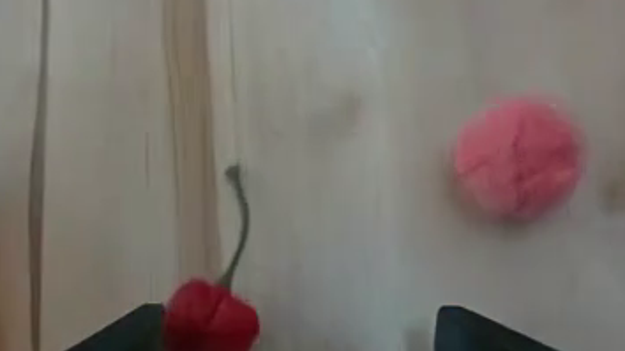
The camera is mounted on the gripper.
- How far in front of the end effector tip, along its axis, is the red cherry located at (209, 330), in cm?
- About 0.9 centimetres along the axis.
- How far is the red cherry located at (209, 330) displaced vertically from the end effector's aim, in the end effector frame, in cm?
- 0.6 centimetres down in the tool frame.
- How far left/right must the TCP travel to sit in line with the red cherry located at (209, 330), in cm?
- 1.9 centimetres to the left.
